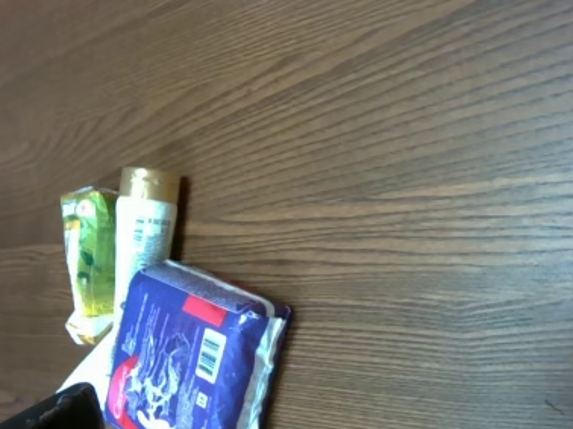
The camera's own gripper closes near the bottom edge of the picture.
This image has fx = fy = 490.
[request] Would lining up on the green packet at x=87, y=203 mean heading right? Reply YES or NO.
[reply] NO
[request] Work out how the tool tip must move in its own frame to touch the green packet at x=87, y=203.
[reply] left: 21.8 centimeters / down: 8.3 centimeters / forward: 32.2 centimeters
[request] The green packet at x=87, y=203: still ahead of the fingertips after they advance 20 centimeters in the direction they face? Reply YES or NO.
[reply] YES
